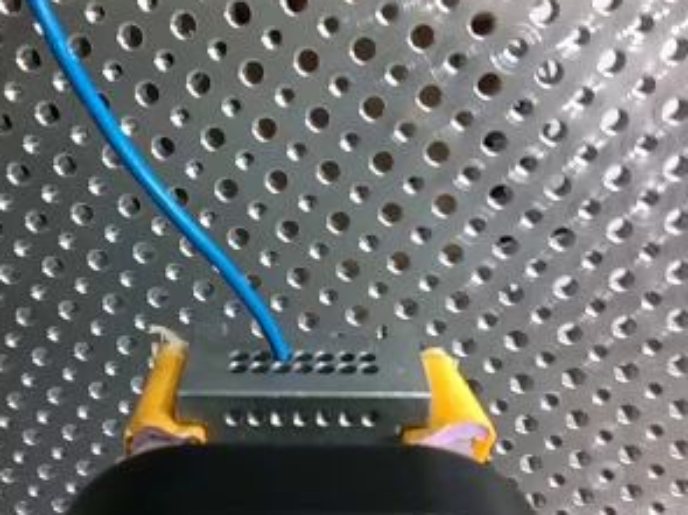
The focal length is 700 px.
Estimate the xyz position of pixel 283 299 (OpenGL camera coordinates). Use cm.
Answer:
(-2.5, -1.7, -28.7)

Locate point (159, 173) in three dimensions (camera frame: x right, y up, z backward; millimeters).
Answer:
(-71, 32, -266)

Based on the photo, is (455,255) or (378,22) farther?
(455,255)

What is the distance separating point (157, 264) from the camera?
0.917 ft

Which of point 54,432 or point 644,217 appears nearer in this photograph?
point 644,217

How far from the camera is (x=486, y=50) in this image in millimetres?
244

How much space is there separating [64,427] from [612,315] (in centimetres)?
24.0

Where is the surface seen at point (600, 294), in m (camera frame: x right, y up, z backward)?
(0.097, -0.014, -0.275)

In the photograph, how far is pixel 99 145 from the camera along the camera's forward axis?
262 mm

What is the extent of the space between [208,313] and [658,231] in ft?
0.572

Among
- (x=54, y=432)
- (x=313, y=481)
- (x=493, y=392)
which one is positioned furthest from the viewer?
(x=54, y=432)

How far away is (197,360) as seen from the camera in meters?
0.114

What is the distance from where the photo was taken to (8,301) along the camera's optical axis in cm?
29.0

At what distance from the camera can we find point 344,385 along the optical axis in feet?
0.361

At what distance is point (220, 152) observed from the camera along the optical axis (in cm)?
26.1

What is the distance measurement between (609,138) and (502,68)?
0.148 feet

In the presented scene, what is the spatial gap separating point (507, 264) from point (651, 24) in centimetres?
9.4

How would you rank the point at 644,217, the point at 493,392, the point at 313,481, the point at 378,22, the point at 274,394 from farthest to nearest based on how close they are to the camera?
the point at 493,392, the point at 644,217, the point at 378,22, the point at 274,394, the point at 313,481

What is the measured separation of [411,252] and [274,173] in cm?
6.1

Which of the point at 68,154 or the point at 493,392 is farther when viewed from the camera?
the point at 493,392

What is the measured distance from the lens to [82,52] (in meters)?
0.257

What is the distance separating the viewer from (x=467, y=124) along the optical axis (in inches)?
10.05

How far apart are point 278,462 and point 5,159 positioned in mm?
228
